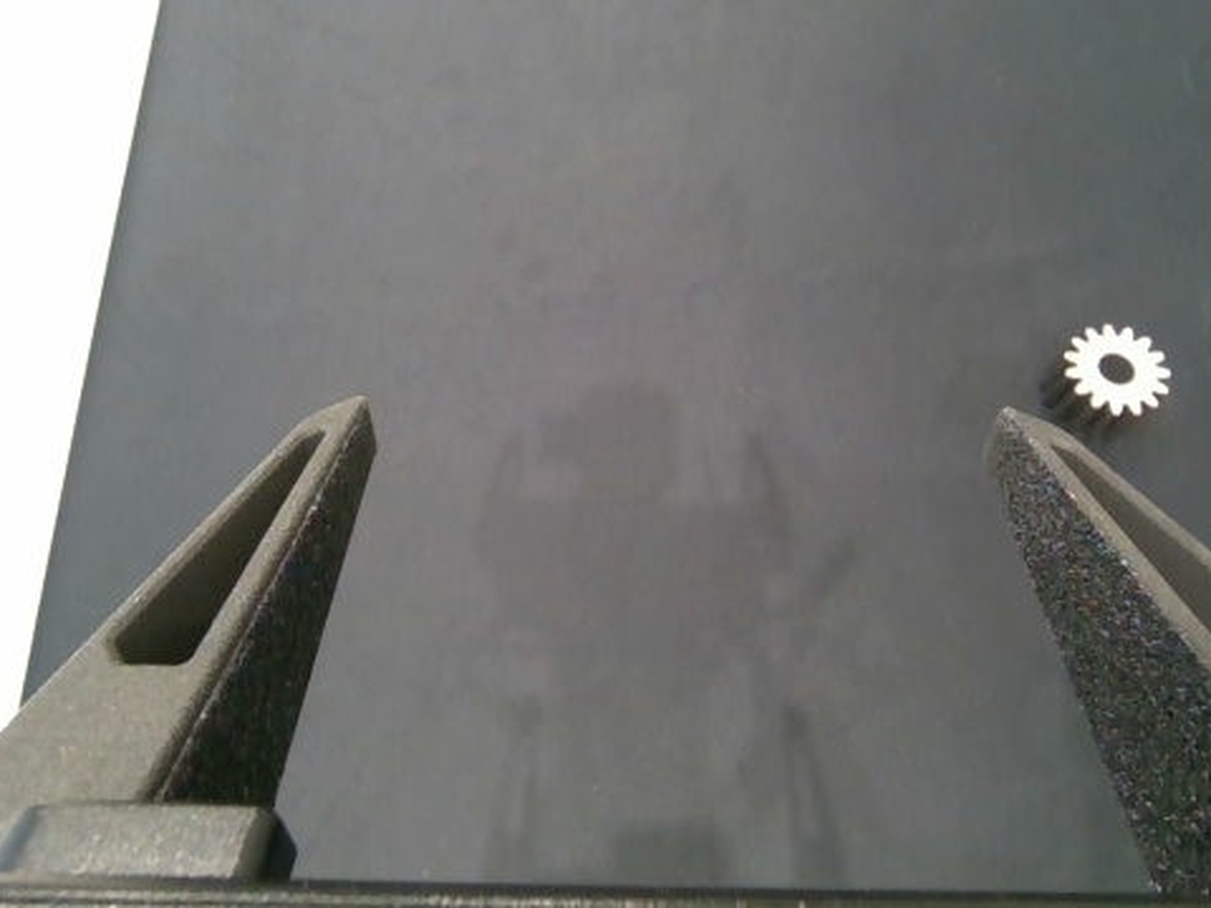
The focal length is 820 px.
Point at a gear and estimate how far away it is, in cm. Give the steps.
Position in the image: (1108, 379)
Edge pixels: (1053, 374), (1169, 374)
Apparent span = 1169 - 1053 = 116 px
Physical span ≈ 4.6 cm
Depth = focal length · physical span / apparent span = 820 · 4.6 / 116 = 32.5 cm
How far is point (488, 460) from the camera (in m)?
0.367
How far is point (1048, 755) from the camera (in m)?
0.312
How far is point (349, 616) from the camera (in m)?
0.344
